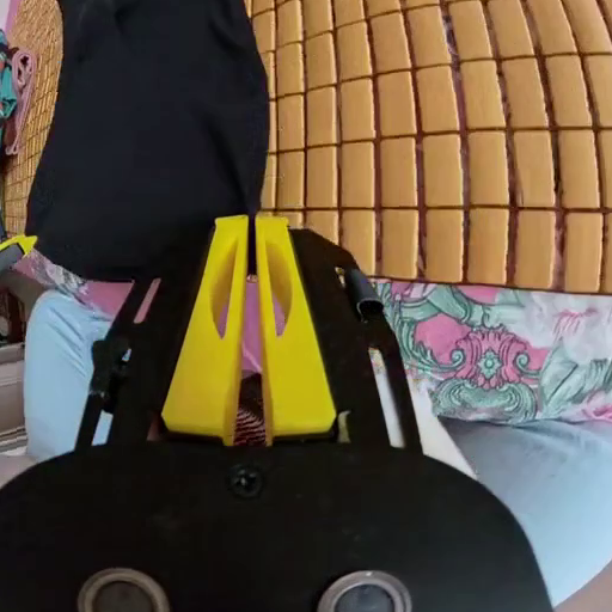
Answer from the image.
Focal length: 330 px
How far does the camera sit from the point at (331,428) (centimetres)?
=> The point at (331,428) is at a depth of 6.7 cm.
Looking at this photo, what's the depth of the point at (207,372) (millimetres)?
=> The range from the camera to the point at (207,372) is 71 mm.
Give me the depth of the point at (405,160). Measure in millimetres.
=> The point at (405,160) lies at roughly 163 mm from the camera.
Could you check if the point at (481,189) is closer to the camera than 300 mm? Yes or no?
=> yes
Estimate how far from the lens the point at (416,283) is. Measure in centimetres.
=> Relative to the camera, the point at (416,283) sits at a depth of 17.8 cm.
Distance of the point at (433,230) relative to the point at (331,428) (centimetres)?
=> The actual distance between the point at (331,428) and the point at (433,230) is close to 13.0 cm.
